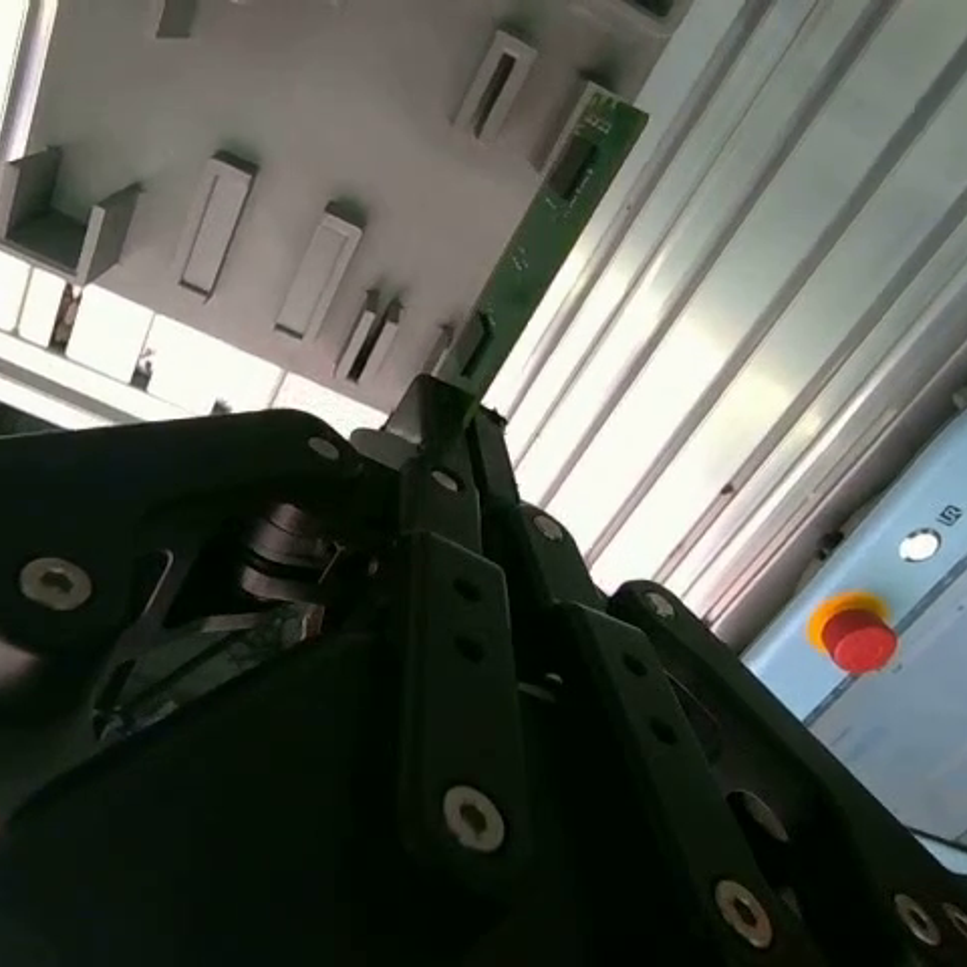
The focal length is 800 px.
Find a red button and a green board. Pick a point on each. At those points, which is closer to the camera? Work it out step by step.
Red button: pixel (863, 643), depth ≈ 36.3 cm
Green board: pixel (603, 140), depth ≈ 14.9 cm
Comparison: 14.9 < 36.3
Closer: green board
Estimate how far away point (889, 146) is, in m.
0.314
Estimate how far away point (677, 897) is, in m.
0.065
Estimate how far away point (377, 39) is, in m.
0.295
